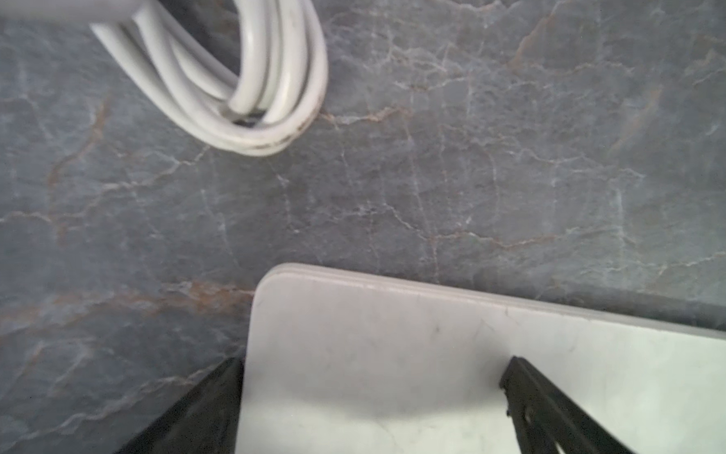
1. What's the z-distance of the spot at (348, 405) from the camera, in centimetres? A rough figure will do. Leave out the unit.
10
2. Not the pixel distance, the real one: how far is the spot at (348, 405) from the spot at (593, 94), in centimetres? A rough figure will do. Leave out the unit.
13
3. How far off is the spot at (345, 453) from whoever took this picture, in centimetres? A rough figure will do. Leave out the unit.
10
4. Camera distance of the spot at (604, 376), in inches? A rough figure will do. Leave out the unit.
4
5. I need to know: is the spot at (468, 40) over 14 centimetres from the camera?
No.
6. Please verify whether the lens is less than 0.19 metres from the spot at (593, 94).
Yes.
